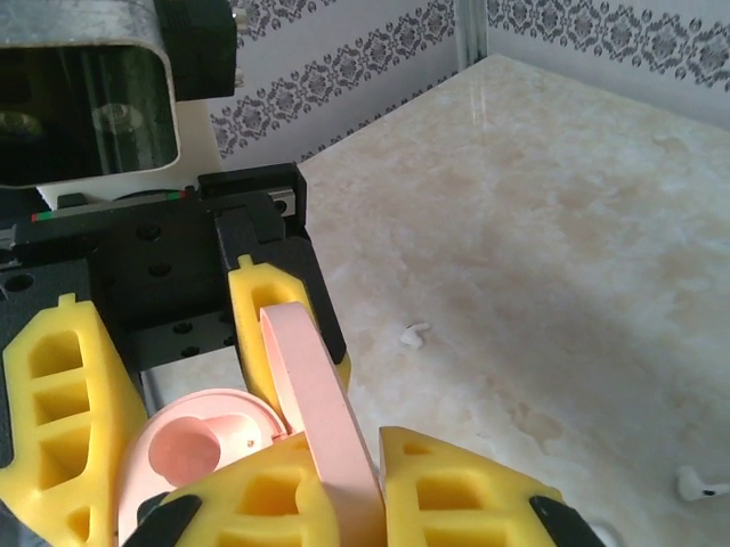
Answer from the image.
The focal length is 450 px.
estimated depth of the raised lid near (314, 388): 8 cm
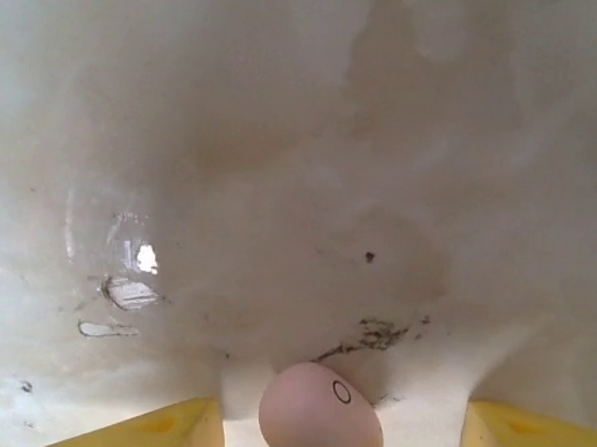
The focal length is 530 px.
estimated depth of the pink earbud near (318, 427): 8 cm
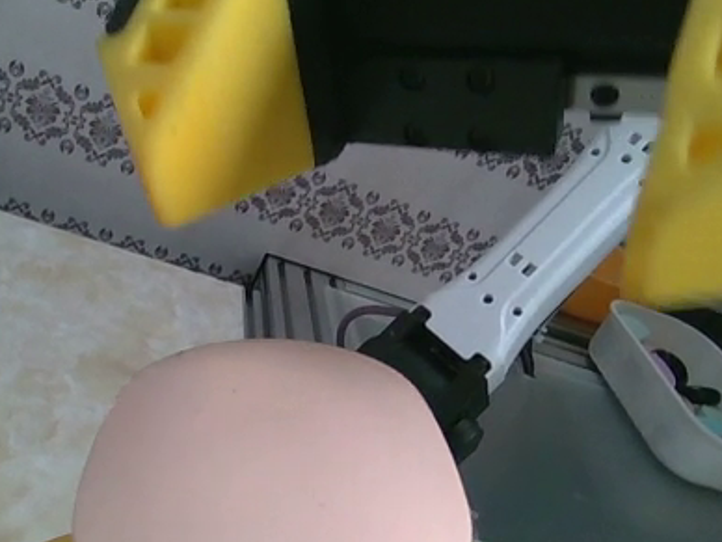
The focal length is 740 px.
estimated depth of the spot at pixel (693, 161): 9 cm
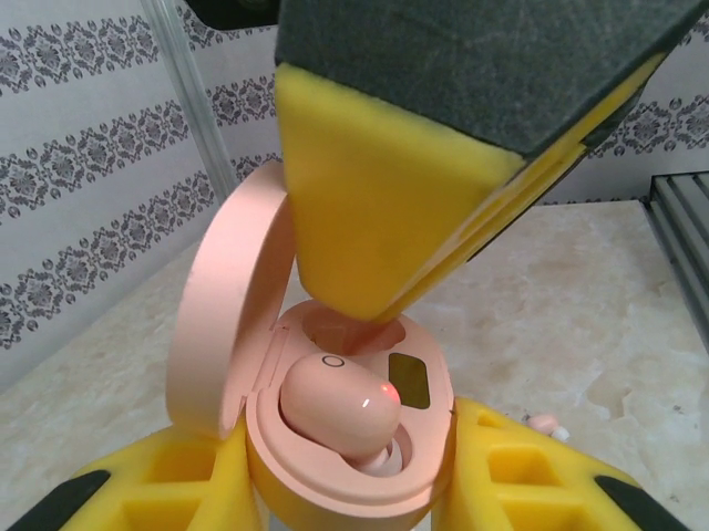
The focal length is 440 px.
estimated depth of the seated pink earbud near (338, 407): 7 cm
